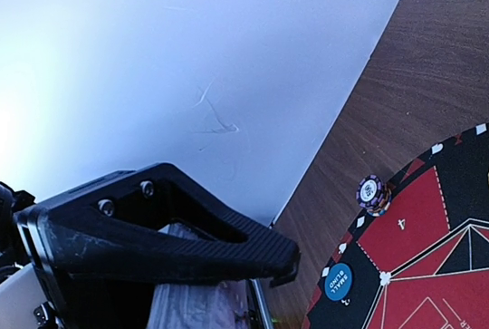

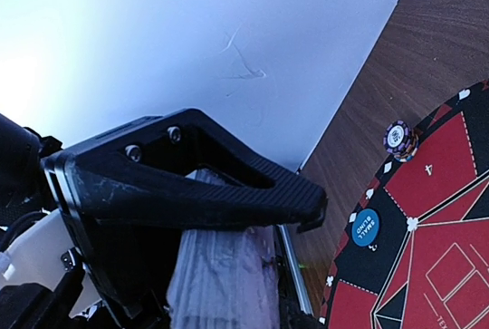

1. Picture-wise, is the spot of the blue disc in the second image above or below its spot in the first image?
Above
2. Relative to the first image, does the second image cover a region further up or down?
Down
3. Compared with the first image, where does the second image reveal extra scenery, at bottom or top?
Bottom
